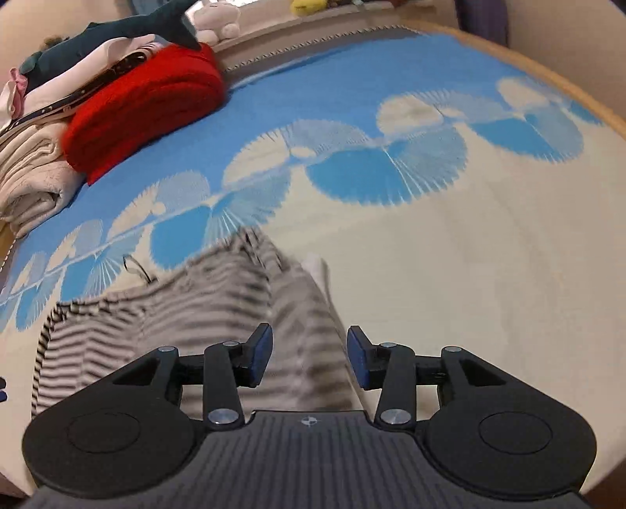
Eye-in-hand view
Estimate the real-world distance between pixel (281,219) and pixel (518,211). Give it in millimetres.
312 mm
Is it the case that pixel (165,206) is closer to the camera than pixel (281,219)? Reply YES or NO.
NO
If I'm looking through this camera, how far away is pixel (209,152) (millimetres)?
597 mm
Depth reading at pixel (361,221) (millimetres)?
348 mm
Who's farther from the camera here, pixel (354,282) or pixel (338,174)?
pixel (338,174)
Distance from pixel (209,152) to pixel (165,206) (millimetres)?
171 mm
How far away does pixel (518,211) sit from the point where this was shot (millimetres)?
290 mm
